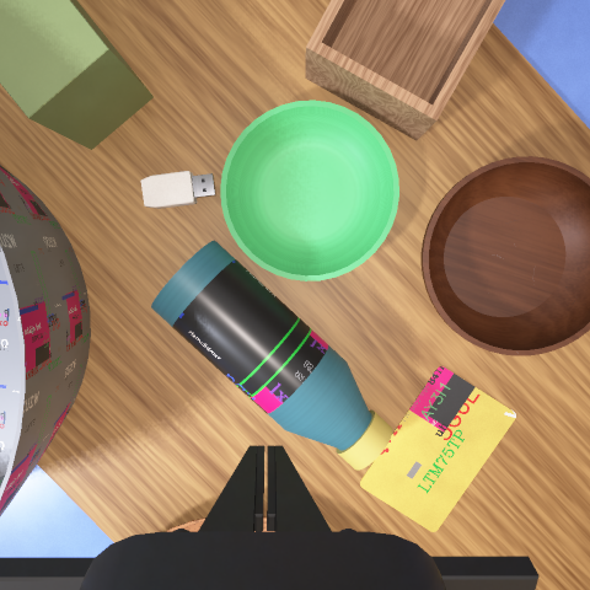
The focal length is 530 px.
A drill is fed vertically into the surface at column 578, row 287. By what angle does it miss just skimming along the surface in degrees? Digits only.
42

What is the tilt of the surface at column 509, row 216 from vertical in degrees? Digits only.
90

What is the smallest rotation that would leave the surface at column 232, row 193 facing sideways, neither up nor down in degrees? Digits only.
39

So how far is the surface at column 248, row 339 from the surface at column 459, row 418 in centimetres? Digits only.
14

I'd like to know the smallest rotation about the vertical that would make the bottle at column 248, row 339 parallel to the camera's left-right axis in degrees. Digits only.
43

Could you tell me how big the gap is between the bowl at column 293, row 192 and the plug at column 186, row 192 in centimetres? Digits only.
1

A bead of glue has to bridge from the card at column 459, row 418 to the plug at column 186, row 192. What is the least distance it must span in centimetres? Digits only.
16

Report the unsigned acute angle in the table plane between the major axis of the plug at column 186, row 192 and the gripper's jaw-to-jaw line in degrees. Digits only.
8

